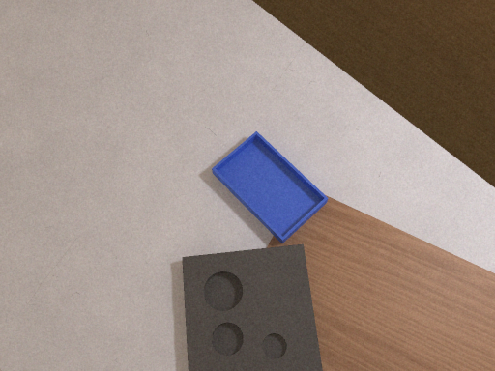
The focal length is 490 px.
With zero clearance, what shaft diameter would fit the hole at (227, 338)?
Approx. 3 centimetres.
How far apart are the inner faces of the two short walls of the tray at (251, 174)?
Approx. 11 centimetres.
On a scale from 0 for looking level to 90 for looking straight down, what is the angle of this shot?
Approx. 68 deg.
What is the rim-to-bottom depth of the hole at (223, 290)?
Approx. 1 centimetre.
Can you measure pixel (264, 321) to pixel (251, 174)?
Approx. 16 centimetres.
